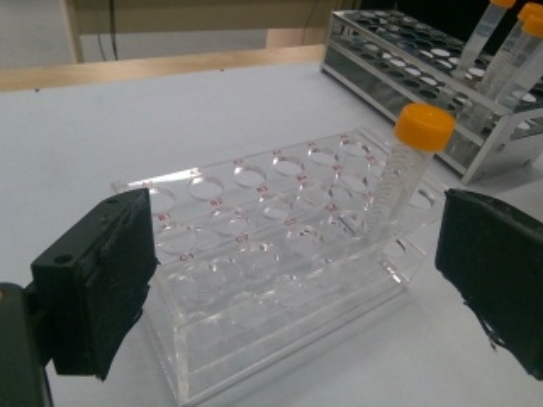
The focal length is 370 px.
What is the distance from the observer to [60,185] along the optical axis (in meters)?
0.26

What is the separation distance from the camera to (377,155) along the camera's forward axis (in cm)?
21.7

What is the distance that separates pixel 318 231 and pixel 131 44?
2248mm

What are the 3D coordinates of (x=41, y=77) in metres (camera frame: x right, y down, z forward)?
(-0.265, -0.146, 0.411)

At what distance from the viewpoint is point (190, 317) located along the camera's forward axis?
125 mm

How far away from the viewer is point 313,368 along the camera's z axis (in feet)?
0.62

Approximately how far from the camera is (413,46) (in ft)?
1.24

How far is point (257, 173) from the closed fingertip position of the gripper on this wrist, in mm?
82

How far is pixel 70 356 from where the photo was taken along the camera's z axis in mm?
65

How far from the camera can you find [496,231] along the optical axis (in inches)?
3.25

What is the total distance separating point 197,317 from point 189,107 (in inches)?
11.12

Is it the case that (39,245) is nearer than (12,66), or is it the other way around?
(39,245)

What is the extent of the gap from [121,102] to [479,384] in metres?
0.36

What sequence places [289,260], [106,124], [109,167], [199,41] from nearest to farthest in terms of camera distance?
[289,260], [109,167], [106,124], [199,41]

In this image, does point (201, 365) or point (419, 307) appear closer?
point (201, 365)

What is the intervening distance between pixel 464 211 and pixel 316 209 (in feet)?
0.28

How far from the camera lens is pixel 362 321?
215 mm

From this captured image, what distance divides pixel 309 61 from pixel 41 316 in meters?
0.49

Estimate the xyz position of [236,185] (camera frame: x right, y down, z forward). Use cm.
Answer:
(-1.7, -0.9, 18.0)

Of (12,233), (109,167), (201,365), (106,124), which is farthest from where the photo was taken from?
(106,124)

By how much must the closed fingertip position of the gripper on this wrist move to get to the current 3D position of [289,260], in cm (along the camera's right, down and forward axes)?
(0.2, 2.1, 3.9)

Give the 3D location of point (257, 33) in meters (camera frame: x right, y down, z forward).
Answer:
(-0.100, -1.166, 2.509)

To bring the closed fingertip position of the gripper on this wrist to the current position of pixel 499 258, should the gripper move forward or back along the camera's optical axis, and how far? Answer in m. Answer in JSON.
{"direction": "back", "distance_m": 0.030}

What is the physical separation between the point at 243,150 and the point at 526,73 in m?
0.23

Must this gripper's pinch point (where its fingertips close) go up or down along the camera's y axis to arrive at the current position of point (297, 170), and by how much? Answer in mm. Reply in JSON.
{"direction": "up", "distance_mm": 20}

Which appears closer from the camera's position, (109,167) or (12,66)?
(109,167)

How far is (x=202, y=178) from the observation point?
180 mm
